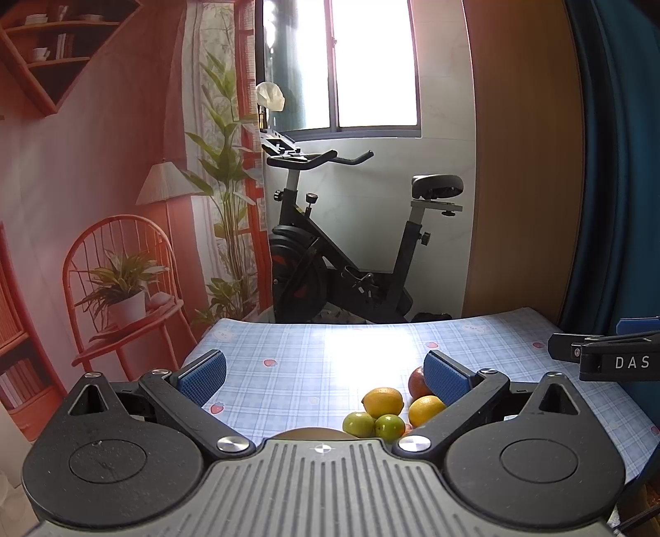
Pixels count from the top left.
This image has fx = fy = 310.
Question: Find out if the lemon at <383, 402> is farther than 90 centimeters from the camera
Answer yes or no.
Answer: no

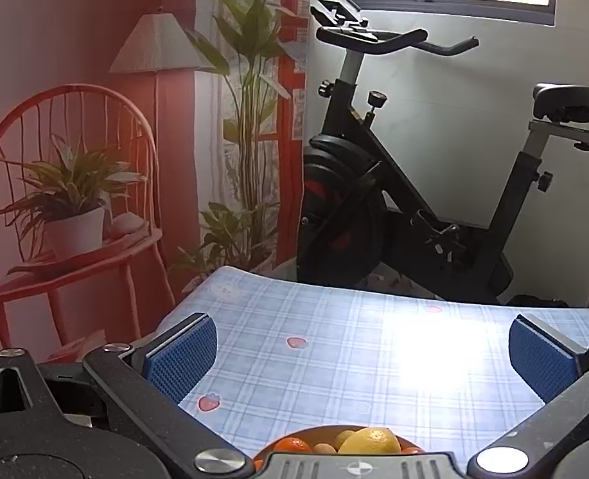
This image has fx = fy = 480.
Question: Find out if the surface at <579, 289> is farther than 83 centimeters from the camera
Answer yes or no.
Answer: yes

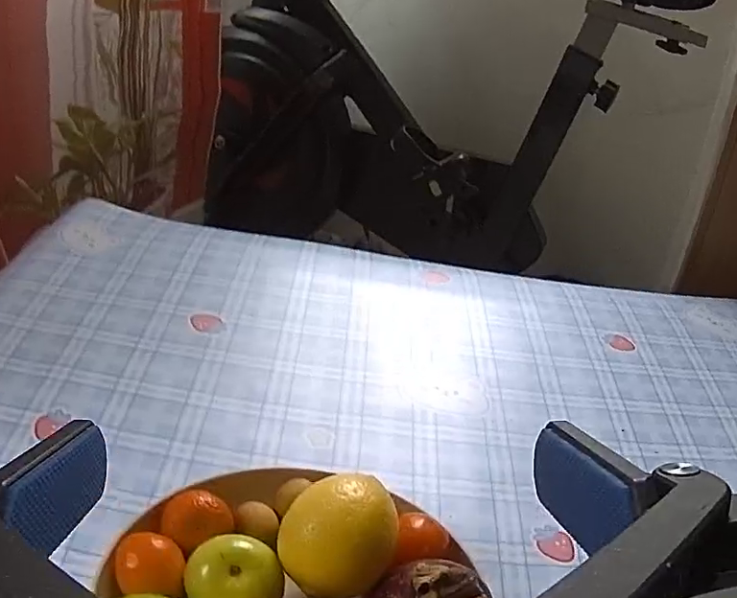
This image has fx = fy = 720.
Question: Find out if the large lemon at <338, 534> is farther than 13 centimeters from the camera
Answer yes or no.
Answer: yes

